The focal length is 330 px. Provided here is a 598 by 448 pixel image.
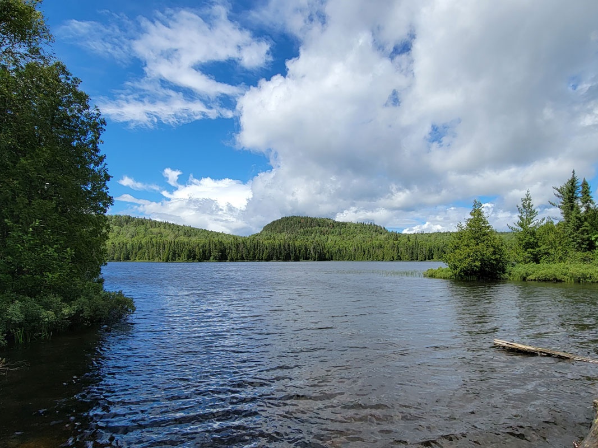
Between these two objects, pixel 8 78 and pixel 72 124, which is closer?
pixel 8 78

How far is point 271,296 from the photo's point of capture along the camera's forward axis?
4099 centimetres

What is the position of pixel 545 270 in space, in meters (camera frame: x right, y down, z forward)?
(40.50, 7.61, 52.05)

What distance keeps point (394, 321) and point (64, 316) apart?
22.3 meters

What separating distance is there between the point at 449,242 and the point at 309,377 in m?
53.9

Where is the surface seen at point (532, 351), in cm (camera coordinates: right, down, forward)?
(1160, 634, 1576)

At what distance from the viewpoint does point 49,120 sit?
2227 centimetres

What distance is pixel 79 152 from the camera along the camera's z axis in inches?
943

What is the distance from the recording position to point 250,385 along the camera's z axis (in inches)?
514

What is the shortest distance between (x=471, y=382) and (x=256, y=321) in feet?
54.5

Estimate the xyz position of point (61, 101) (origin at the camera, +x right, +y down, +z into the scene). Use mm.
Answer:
(-16462, -8559, 23216)

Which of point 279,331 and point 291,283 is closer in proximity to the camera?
point 279,331

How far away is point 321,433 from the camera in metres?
9.37

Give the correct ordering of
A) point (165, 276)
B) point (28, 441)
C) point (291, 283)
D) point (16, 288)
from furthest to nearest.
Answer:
point (165, 276)
point (291, 283)
point (16, 288)
point (28, 441)

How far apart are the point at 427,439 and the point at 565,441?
3.69 meters

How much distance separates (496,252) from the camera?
182ft

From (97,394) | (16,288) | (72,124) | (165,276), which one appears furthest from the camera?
(165,276)

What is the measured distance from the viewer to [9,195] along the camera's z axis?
1884cm

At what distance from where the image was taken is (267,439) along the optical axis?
361 inches

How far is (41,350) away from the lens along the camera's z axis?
17512 millimetres

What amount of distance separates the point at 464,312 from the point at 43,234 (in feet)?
102

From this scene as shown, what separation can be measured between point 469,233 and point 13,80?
6119 centimetres
